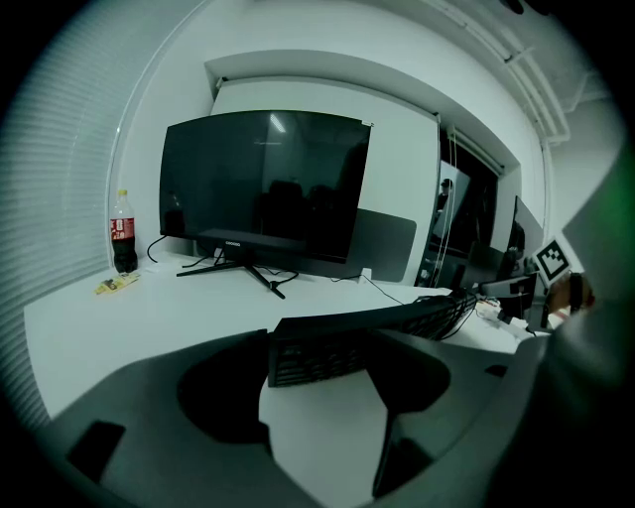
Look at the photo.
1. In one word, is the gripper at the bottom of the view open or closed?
Open
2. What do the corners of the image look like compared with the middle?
The corners are dark or black, while the middle is much brighter.
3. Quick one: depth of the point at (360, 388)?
~6.2 in
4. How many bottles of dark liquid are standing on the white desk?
One bottle
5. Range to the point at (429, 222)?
~27.2 in
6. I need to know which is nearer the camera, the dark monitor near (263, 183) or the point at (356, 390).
the point at (356, 390)
